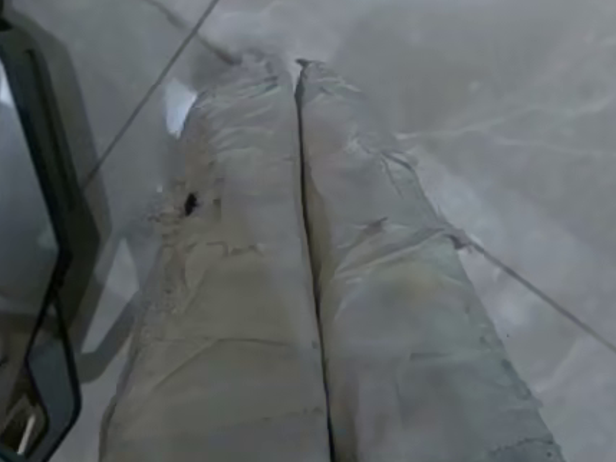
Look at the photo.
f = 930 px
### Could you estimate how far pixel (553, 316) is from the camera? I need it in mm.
887

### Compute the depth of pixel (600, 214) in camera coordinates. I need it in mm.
855

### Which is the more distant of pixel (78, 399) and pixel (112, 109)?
pixel (112, 109)

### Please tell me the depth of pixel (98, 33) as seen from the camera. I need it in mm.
831

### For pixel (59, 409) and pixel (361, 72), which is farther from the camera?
pixel (361, 72)

